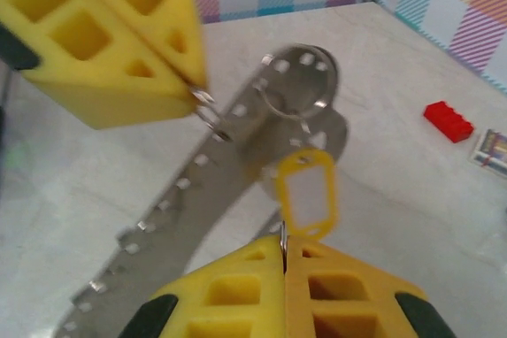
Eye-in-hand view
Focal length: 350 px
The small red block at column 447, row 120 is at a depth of 18.9 in.
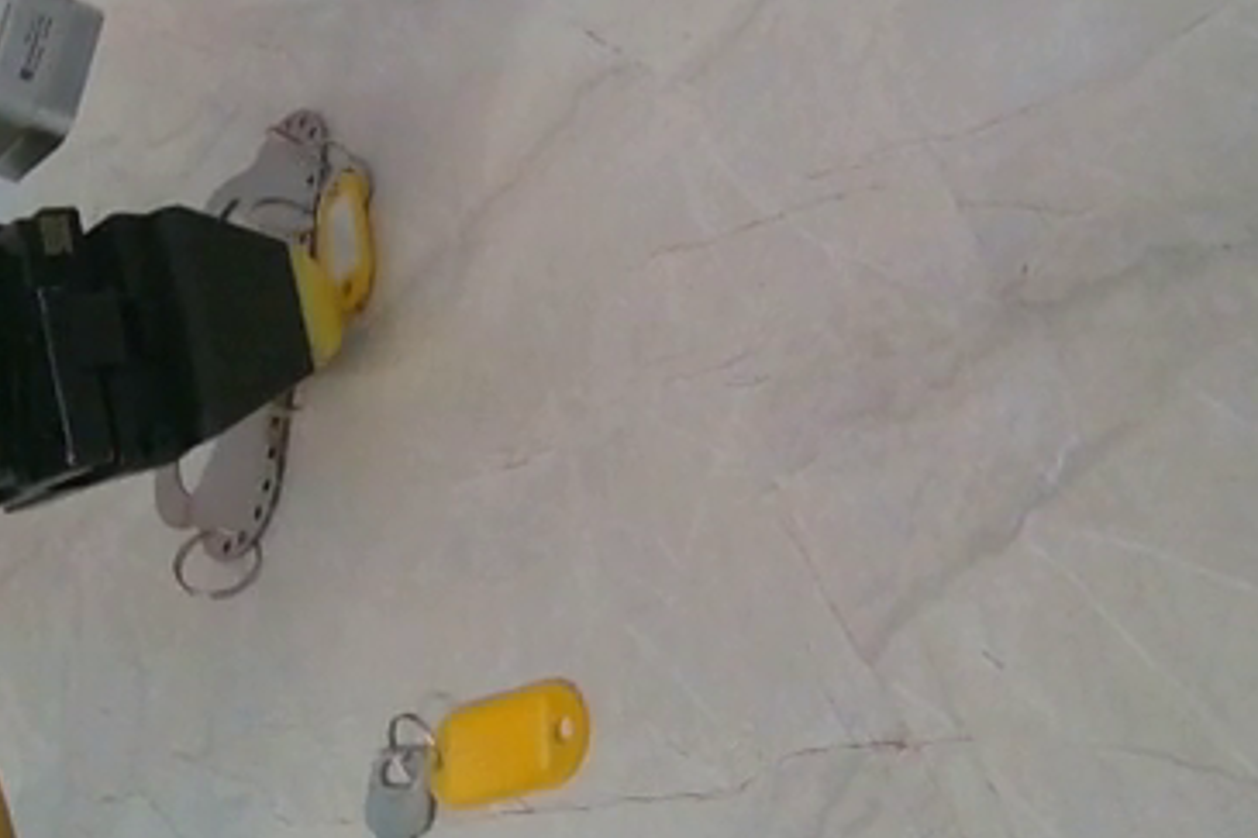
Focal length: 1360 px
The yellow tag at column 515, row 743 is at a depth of 11.9 in.
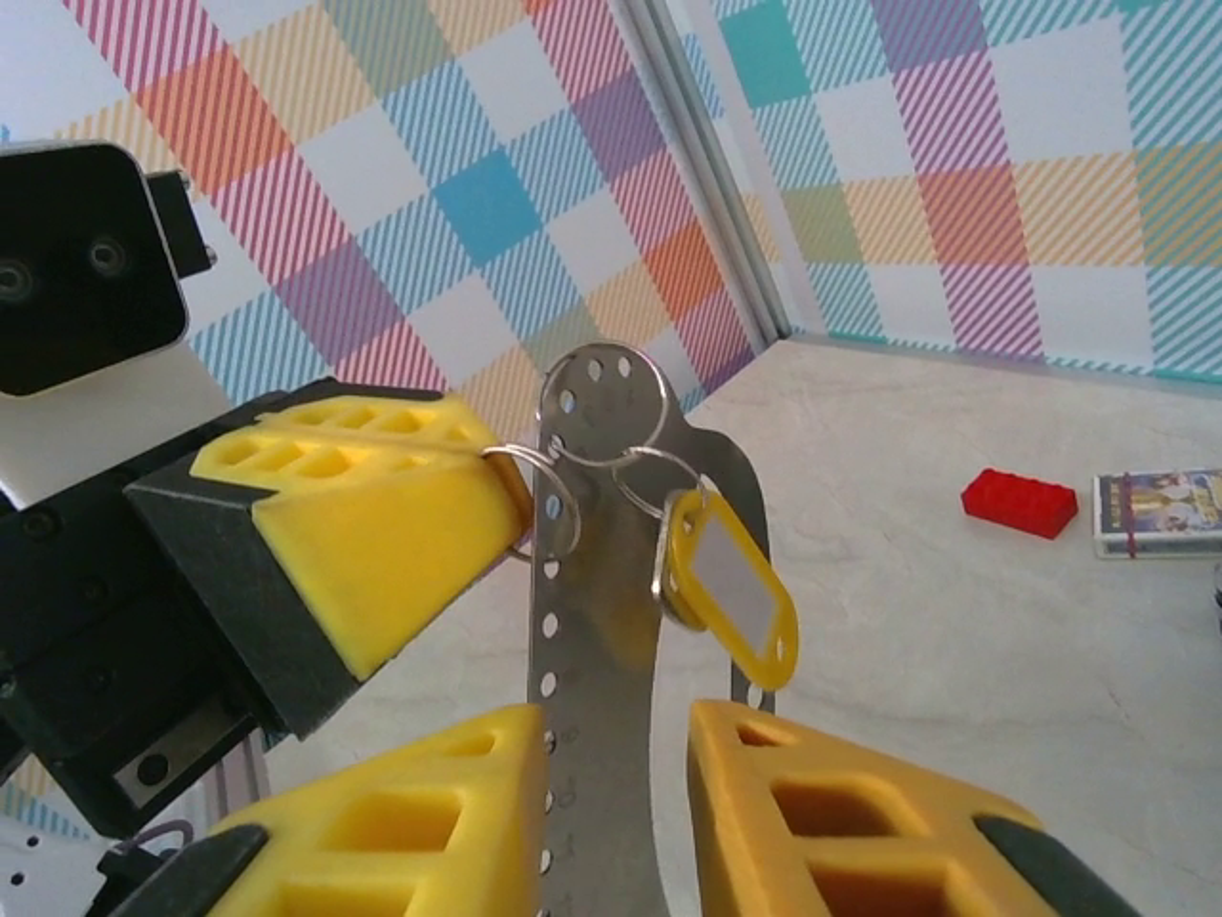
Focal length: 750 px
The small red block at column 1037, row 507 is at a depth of 19.4 in.
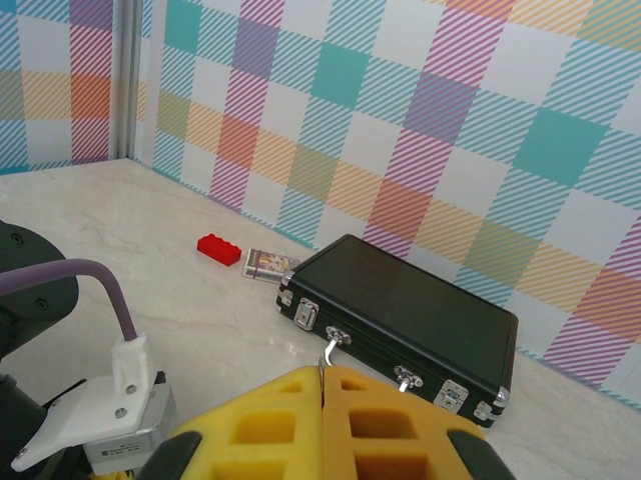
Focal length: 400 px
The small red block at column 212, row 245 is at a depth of 24.3 in.
